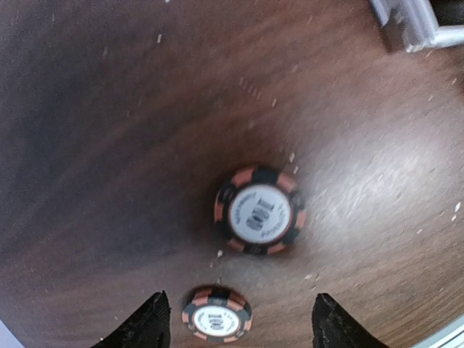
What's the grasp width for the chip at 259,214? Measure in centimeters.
3.9 centimeters
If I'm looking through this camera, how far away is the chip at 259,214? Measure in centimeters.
The depth is 10.5 centimeters.
